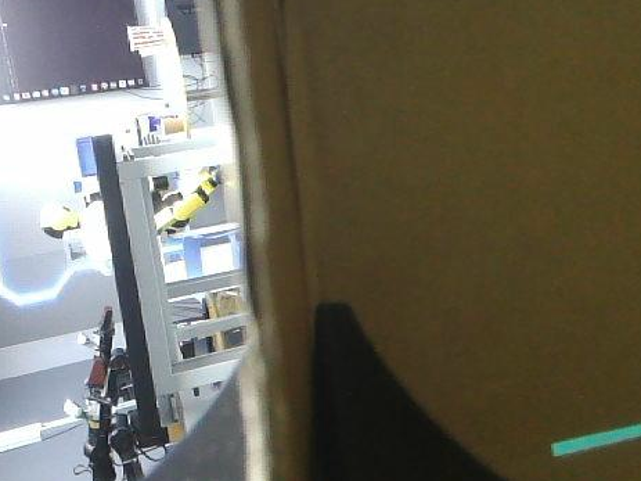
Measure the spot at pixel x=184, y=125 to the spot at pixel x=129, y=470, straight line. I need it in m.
1.750 m
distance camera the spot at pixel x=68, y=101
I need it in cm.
502.0 cm
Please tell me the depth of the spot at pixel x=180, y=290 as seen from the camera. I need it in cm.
251.6 cm
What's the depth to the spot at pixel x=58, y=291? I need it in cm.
549.6 cm
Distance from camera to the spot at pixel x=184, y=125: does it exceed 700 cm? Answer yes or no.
no
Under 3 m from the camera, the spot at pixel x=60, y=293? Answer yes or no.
no
